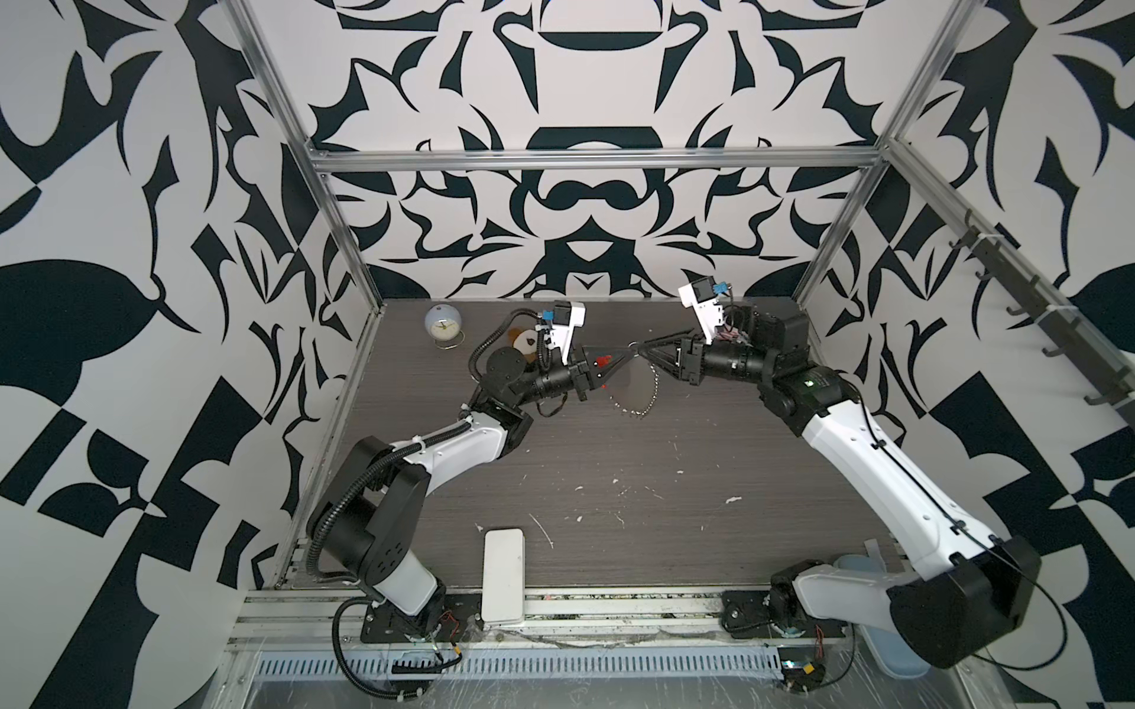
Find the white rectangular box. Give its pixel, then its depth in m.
(504, 549), 0.780 m
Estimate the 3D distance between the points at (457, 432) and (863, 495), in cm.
47.7
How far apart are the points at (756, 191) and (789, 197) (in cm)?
8.3
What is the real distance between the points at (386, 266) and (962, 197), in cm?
124.1
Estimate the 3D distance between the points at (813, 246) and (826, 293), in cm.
13.0
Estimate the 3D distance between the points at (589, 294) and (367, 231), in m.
0.60
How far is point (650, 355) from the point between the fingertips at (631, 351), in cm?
4.1
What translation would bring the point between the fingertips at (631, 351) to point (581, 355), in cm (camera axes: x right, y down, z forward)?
-7.9, 0.7, -4.1
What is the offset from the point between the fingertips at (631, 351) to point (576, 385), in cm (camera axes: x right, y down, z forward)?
-8.7, 5.1, -4.2
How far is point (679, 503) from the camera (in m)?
0.89
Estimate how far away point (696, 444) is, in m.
0.97
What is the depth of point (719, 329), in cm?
64.3
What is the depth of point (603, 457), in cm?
94.4
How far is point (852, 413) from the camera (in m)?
0.51
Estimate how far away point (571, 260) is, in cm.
118.4
